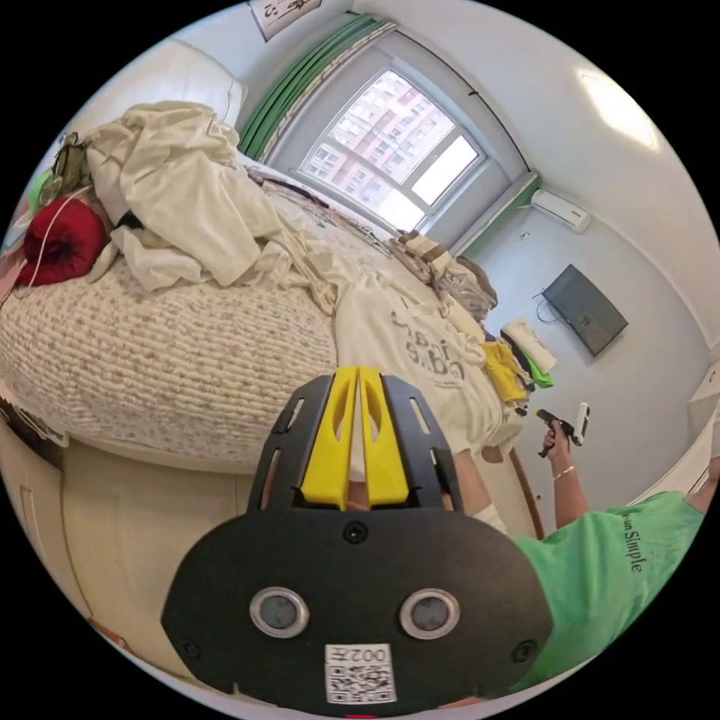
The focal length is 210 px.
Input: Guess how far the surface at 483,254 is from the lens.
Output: 3156 mm
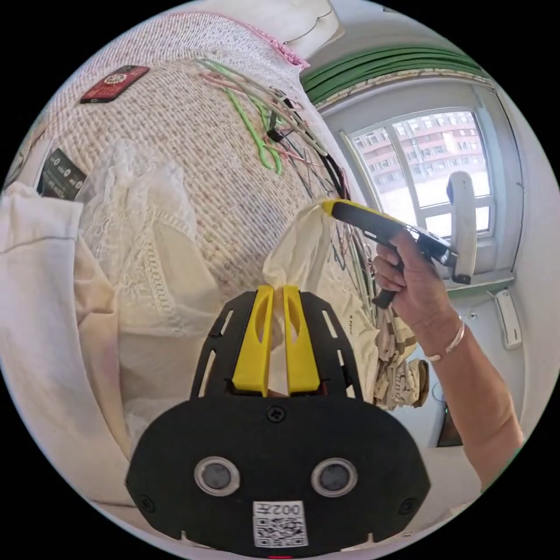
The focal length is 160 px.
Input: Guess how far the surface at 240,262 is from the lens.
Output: 230 mm
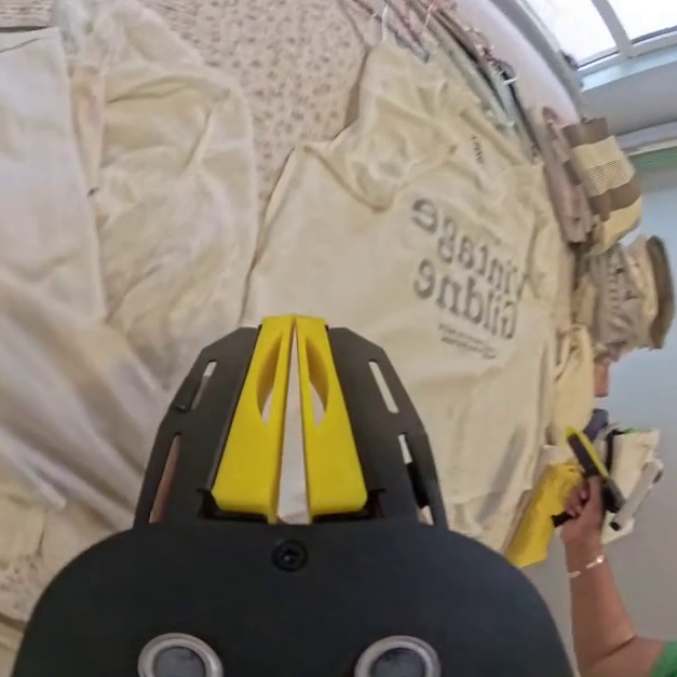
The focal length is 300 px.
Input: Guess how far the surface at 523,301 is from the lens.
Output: 557 mm
